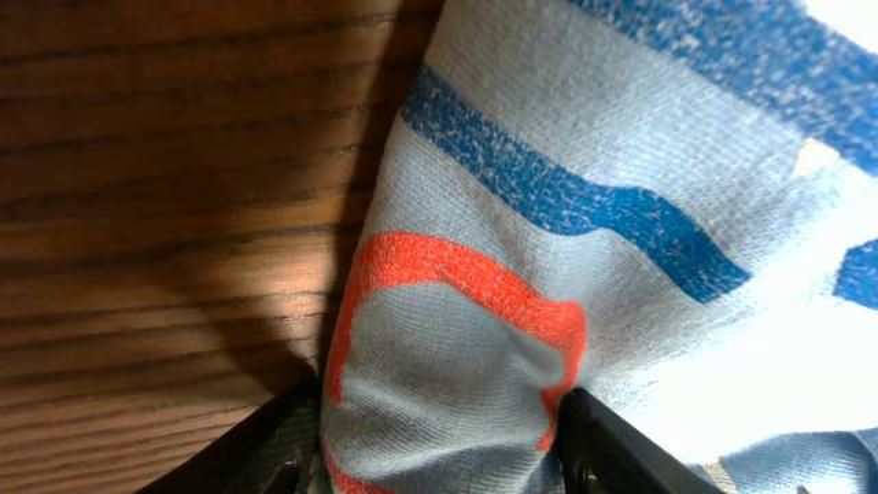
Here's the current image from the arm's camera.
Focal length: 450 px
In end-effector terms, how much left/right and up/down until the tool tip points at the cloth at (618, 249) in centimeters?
3.0 cm right, then 4.0 cm up
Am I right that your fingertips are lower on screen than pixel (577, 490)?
no
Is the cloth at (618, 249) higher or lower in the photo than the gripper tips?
higher
